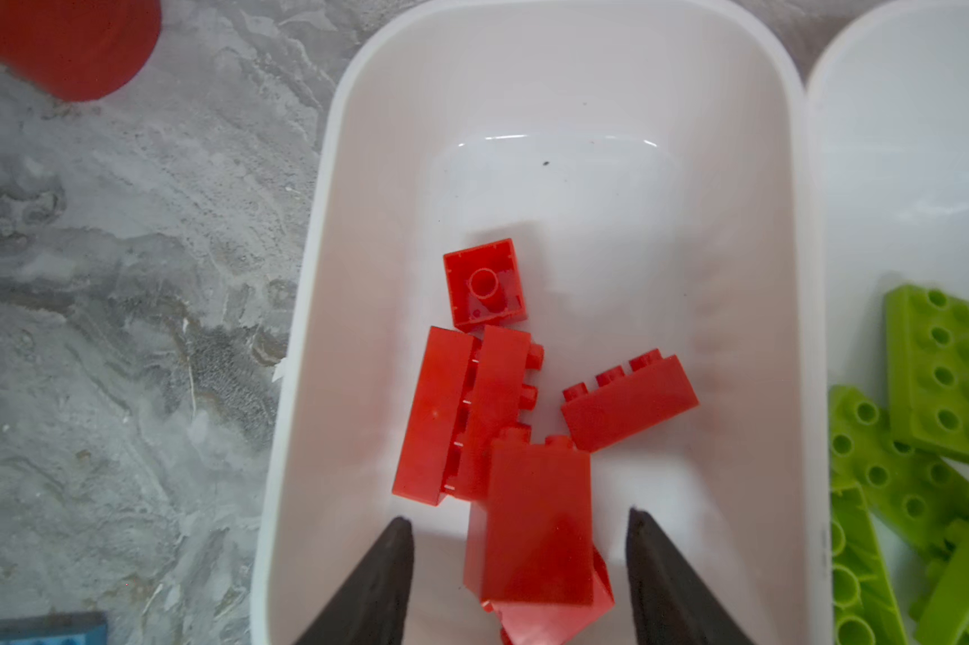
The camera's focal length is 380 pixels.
- With equal real widths, which would appear wider in the image: the lime green brick at (946, 394) or the red pencil cup at (76, 39)?
- the lime green brick
- After a pan to centre the red pencil cup at (76, 39) that stops halfway, on which side of centre does the red pencil cup at (76, 39) remain, left or right?
- left
- If a zoomed-in crop is centered on the red pencil cup at (76, 39) and I want it on the lime green brick at (946, 394) instead, which way do I slide the crop, left or right?
- right
